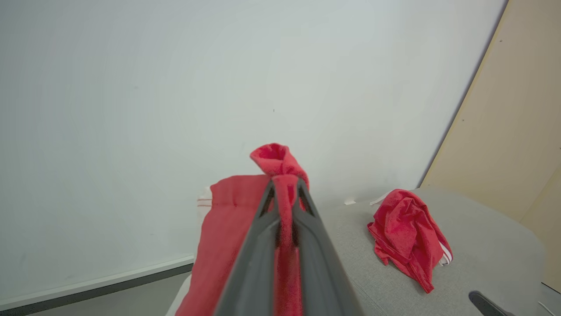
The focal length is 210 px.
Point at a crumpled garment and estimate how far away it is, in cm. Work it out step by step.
Pixel: (407, 237)
Edge pixels: (394, 265), (429, 213)
Apparent span = √((429 - 394)² + (265 - 213)²) = 63 px
Real span ≈ 14.8 cm
Distance from the camera = focal length · real span / apparent span = 210 · 14.8 / 63 = 49.3 cm
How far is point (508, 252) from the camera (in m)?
0.645
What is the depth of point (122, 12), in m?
0.395
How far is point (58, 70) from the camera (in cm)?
37.6
